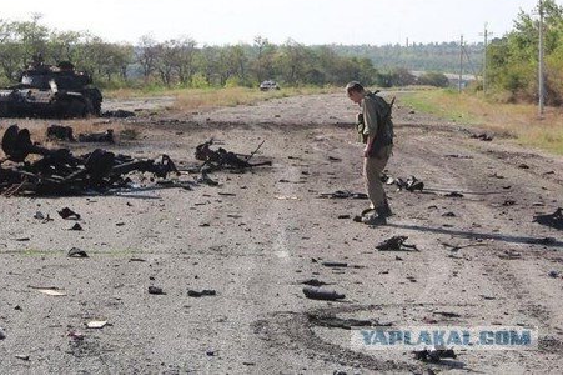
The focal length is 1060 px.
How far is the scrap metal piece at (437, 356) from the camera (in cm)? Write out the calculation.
Endpoints: (413, 356), (456, 355)
Actual size ≈ 25.9 cm
Apparent size = √((456 - 413)² + (356 - 355)²) = 43 px
Distance = focal length × actual size / apparent size = 1060 × 25.9 / 43 = 638.5 cm
